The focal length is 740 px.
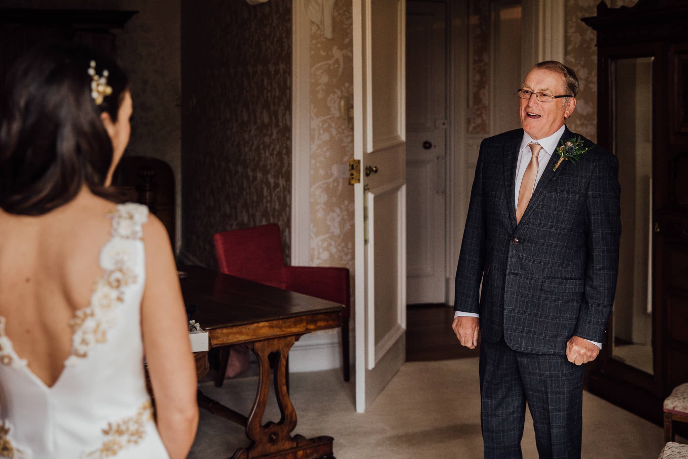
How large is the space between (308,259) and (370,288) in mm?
921

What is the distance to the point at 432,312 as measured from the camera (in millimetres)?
6027

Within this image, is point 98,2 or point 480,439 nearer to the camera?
point 480,439

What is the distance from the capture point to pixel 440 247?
20.6ft

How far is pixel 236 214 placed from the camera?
588 centimetres

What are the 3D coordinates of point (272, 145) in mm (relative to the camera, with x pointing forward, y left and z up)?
(4953, 481, 565)

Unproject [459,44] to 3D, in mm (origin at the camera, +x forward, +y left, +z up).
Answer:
(6086, -955, 1524)

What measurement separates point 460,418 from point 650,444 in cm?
88

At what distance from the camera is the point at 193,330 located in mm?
2555

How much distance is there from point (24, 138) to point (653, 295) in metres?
3.20

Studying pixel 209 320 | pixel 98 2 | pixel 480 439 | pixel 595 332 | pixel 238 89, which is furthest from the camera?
pixel 98 2

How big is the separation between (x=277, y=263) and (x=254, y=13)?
1.98m

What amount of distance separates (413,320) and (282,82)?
7.14 feet

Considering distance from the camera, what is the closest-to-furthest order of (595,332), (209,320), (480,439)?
(595,332) → (209,320) → (480,439)

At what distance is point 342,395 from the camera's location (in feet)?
13.4

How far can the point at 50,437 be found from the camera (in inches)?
48.6

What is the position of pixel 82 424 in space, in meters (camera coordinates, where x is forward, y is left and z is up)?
(1.23, 0.44, -0.33)

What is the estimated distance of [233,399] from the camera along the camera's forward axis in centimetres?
406

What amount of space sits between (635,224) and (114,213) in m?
3.11

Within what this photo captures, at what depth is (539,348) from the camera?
2.28 metres

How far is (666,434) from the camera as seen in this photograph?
2977mm

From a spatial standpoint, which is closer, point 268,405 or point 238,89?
point 268,405
